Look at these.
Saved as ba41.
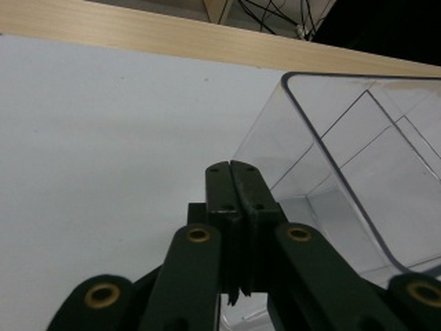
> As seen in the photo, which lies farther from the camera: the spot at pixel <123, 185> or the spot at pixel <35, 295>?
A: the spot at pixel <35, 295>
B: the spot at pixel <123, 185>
B
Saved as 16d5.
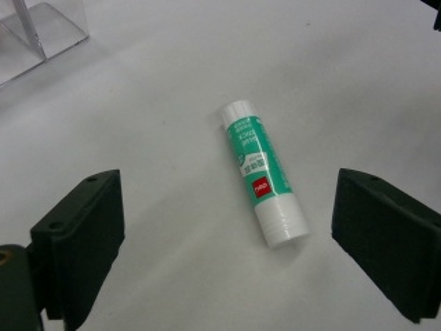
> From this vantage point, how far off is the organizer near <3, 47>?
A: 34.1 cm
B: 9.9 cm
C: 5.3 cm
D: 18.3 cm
D
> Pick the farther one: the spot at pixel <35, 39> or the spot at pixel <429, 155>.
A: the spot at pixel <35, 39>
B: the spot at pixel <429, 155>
B
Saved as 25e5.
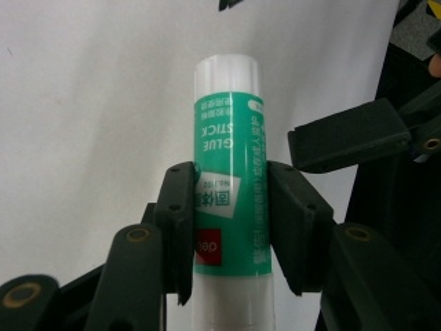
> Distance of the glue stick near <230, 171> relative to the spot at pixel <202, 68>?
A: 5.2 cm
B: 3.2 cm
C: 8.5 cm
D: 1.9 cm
B
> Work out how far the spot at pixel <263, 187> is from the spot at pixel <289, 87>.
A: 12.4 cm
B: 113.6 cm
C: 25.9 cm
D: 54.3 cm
A
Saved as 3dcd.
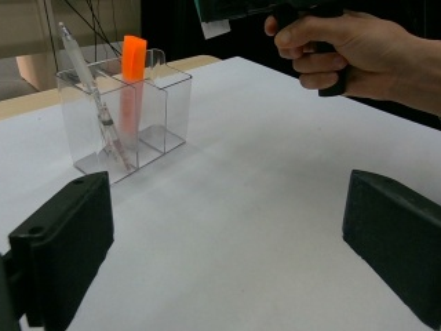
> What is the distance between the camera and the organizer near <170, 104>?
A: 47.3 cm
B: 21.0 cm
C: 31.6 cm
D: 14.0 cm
C
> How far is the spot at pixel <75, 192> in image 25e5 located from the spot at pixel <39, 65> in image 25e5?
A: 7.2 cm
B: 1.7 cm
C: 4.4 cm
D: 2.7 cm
A
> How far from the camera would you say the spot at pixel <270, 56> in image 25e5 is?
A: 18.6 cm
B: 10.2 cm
A
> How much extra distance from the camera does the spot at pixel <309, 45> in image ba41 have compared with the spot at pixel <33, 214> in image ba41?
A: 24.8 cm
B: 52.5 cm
A
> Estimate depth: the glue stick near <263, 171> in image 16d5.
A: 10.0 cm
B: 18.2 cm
B
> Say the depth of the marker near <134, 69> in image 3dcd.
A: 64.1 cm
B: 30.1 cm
B
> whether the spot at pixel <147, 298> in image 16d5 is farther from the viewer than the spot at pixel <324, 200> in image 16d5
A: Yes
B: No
B
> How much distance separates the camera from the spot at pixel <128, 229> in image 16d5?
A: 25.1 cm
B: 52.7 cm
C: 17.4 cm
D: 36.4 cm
C
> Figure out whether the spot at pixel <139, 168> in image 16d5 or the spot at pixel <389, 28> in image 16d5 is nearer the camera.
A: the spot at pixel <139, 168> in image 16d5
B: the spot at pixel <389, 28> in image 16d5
A
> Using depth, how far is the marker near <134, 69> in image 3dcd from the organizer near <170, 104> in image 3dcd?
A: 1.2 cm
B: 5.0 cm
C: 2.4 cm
B
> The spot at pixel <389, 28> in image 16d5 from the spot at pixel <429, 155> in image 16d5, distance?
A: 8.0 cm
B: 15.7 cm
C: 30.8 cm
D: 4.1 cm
B
